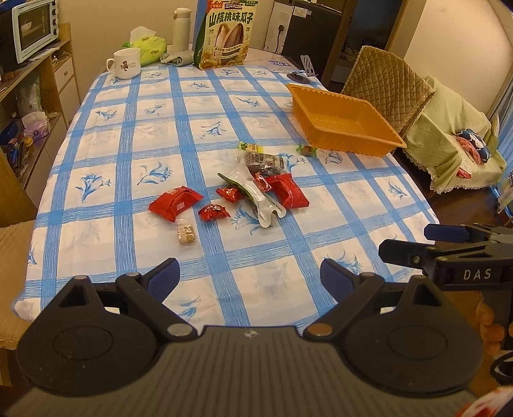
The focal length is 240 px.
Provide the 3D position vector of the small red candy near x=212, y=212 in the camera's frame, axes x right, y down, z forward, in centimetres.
-5.1, 1.3, 32.4

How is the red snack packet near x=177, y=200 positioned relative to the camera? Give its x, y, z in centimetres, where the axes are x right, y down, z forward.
-9.9, -0.3, 31.6

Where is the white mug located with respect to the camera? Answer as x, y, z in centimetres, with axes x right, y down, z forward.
-35.1, -40.9, 53.1

